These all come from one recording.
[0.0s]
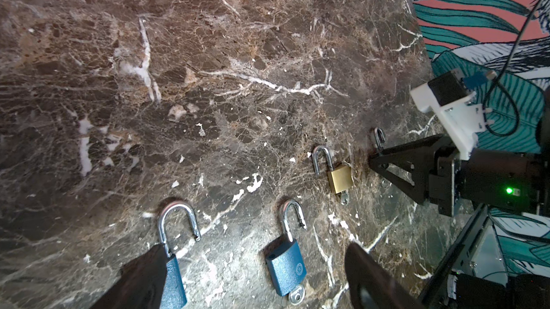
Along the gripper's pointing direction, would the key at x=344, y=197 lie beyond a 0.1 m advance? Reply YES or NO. YES
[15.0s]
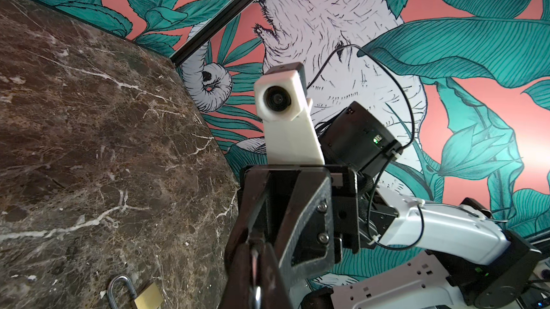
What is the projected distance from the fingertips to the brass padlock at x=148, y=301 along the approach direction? The approach-axis offset between the TCP and the brass padlock at x=148, y=301 is 0.095 m.
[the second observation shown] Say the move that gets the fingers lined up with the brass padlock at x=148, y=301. Aiming the tool tip at the brass padlock at x=148, y=301 without moving forward requires 0.131 m left and 0.214 m down.
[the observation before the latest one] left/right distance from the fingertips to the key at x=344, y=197 In the left-right direction, the key at x=344, y=197 is displaced from the claw by 0.122 m right.
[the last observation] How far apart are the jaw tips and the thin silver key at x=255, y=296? Measured at the fingertips, my distance to the thin silver key at x=255, y=296 is 0.028 m.
